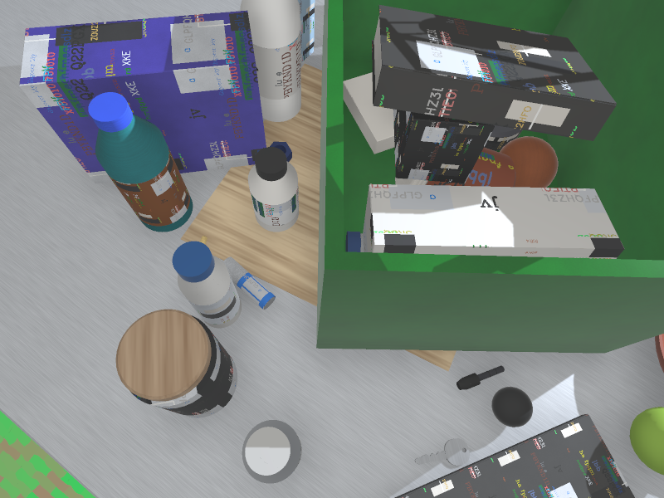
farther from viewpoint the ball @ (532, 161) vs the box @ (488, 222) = the ball
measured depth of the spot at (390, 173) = 55cm
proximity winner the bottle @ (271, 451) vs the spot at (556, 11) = the bottle @ (271, 451)
